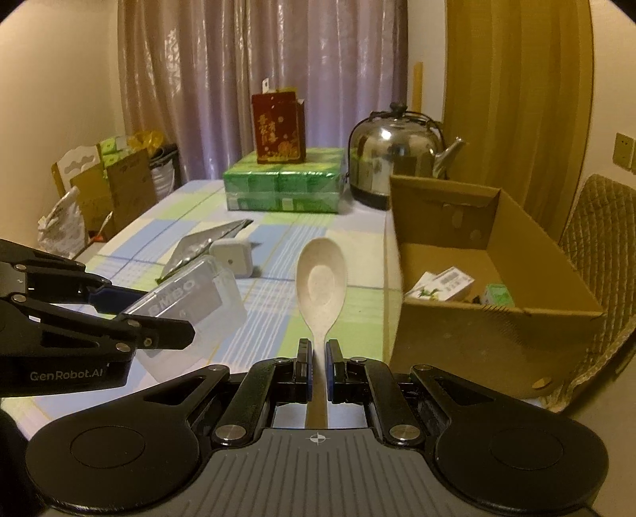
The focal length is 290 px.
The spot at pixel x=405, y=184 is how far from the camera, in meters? 0.462m
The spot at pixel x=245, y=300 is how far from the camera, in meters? 0.408m
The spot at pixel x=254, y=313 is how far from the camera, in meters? 0.387m
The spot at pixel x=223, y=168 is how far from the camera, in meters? 1.596m
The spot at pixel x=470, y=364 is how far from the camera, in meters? 0.228m
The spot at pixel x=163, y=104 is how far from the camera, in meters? 1.456m
